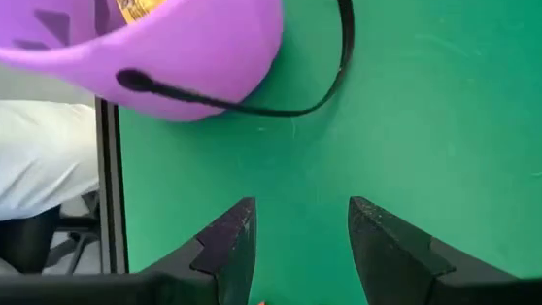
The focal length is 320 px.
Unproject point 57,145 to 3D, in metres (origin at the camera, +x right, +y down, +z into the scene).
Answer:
(-0.327, -0.011, 0.484)

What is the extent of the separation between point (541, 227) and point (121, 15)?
345 mm

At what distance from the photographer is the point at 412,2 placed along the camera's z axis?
0.24 m

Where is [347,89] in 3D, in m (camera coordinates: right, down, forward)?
(0.057, -0.047, 0.239)

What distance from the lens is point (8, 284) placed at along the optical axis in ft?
0.11

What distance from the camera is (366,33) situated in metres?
0.24

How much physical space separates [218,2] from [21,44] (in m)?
0.13

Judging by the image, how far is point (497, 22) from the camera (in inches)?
8.82

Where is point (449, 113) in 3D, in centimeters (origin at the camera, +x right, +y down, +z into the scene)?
(12.4, -2.7, 21.7)

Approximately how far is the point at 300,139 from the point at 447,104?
10.5cm

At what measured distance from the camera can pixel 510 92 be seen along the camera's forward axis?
211 mm

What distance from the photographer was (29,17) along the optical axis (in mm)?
203

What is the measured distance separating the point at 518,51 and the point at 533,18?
0.03 meters

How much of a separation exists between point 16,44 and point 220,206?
0.522ft

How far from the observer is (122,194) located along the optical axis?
26.4 centimetres

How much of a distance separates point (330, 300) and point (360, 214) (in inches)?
5.58

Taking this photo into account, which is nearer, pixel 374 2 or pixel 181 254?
pixel 181 254

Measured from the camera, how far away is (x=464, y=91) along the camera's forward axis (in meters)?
0.22

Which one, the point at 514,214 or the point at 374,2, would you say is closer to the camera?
the point at 514,214

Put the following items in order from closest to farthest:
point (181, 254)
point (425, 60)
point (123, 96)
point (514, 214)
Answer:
point (181, 254)
point (123, 96)
point (514, 214)
point (425, 60)

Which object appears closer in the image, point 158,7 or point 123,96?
point 158,7

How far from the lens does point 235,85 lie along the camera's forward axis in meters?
0.21

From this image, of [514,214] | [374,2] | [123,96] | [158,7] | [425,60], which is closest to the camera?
[158,7]
